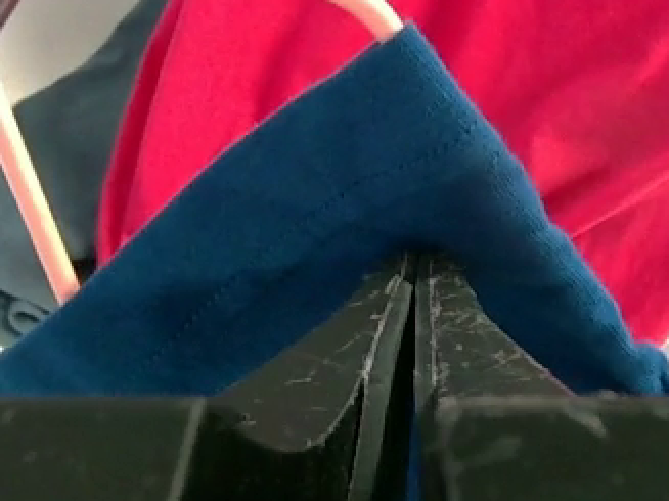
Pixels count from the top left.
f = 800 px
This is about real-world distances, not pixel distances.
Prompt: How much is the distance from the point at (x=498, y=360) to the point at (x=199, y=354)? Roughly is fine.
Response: Approx. 3 inches.

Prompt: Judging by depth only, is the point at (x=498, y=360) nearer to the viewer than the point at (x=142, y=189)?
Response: Yep.

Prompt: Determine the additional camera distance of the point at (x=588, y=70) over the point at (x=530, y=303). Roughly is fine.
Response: Approx. 11 inches.

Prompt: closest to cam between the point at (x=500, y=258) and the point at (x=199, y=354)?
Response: The point at (x=500, y=258).

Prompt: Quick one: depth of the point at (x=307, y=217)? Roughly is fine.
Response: Approx. 6 inches.

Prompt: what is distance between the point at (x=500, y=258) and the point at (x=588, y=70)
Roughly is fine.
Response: Approx. 13 inches.

